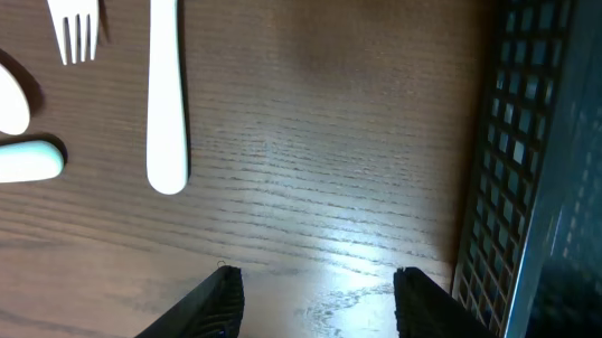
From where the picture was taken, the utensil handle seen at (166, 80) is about 7.3 inches away.
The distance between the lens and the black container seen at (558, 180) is 4.2 inches.
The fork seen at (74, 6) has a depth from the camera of 7.0 inches.
